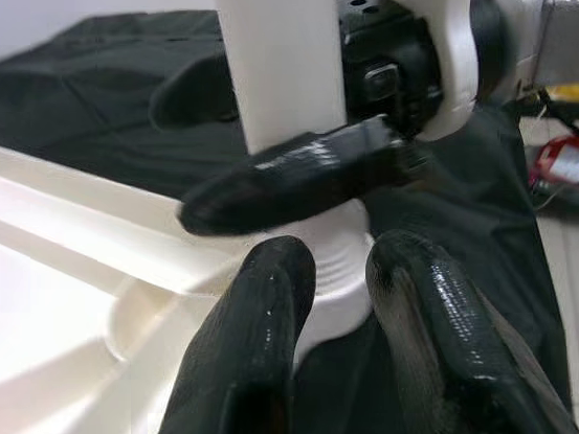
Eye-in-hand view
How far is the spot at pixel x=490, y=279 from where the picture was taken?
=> 20.3 centimeters.
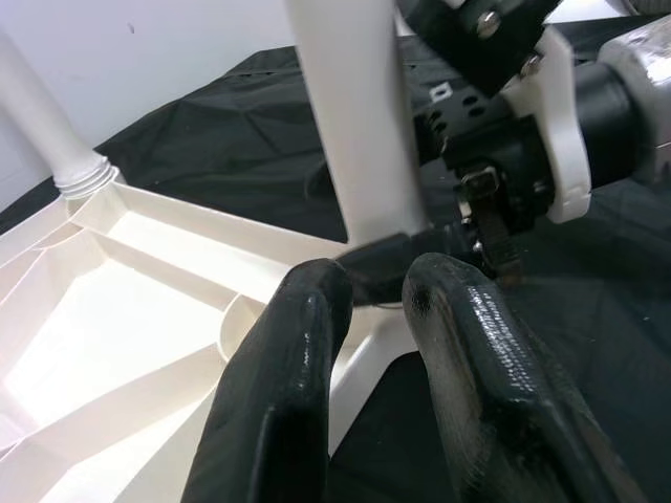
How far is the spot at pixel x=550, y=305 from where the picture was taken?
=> 21.5 centimeters.
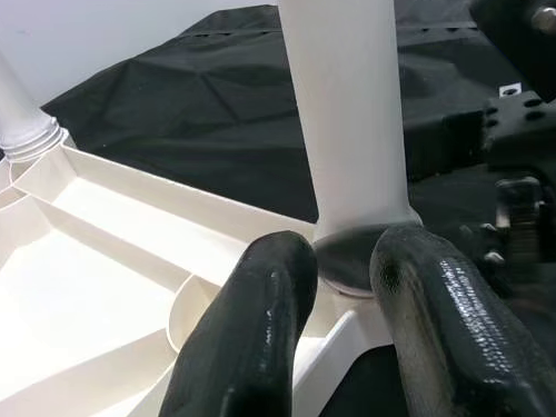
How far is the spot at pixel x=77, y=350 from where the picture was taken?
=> 23.6 centimeters.
